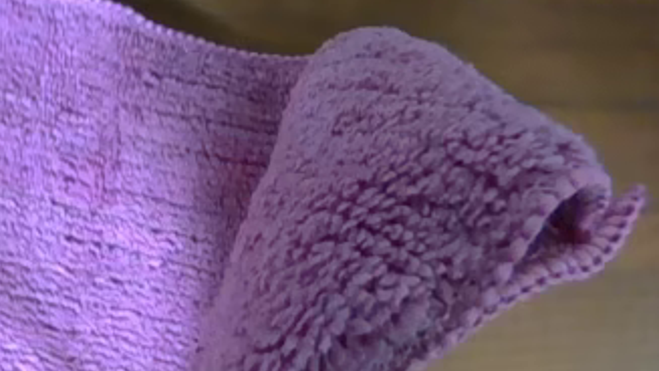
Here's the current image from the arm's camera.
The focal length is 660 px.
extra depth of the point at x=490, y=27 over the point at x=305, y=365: 11.5 centimeters
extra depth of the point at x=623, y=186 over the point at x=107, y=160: 6.7 centimeters
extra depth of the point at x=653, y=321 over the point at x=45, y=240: 7.6 centimeters
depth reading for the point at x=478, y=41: 19.3 centimeters
